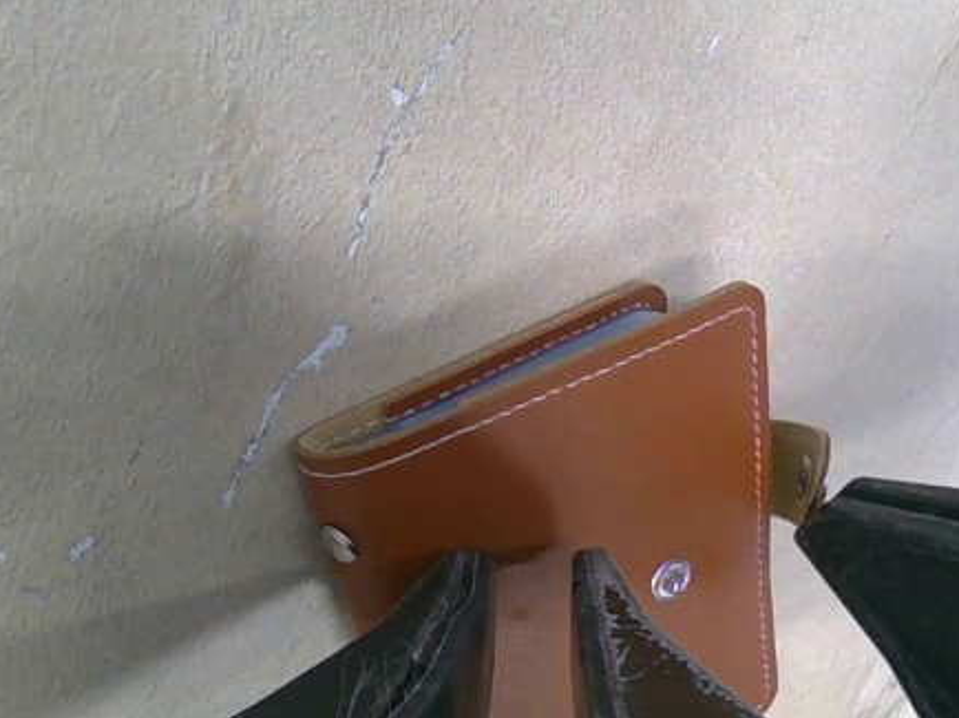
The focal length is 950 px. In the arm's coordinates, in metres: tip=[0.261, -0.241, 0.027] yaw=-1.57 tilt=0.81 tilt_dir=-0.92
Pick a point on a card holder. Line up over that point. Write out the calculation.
Card holder: at (586, 436)
Where the gripper would land: (508, 558)
Error right in the picture ≈ 0.014 m
Error up in the picture ≈ 0.018 m
Picture right, in the arm's axes = (cos(yaw), sin(yaw)) = (cos(-1.57), sin(-1.57)) = (0.001, -1.000)
Picture up, in the arm's axes = (-sin(yaw), cos(yaw)) = (1.000, 0.001)
Move = error right × picture right + error up × picture up = 0.014 × (0.001, -1.000) + 0.018 × (1.000, 0.001) = (0.018, -0.014) m
Goal = tip + move = (0.261, -0.241) + (0.018, -0.014) = (0.279, -0.255) m
Distance to move = √(0.018² + (-0.014)²) = 0.023 m
Lined up before the move (within 0.02 m)? 0.023 ≥ 0.02, so no
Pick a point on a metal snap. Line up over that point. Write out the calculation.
Metal snap: at (670, 579)
Where the gripper would land: (508, 558)
Error right in the picture ≈ 0.034 m
Error up in the picture ≈ -0.016 m
Picture right, in the arm's axes = (cos(yaw), sin(yaw)) = (cos(-1.57), sin(-1.57)) = (0.001, -1.000)
Picture up, in the arm's axes = (-sin(yaw), cos(yaw)) = (1.000, 0.001)
Move = error right × picture right + error up × picture up = 0.034 × (0.001, -1.000) + (-0.016) × (1.000, 0.001) = (-0.016, -0.034) m
Goal = tip + move = (0.261, -0.241) + (-0.016, -0.034) = (0.245, -0.275) m
Distance to move = √((-0.016)² + (-0.034)²) = 0.038 m
Lined up before the move (within 0.02 m)? 0.038 ≥ 0.02, so no
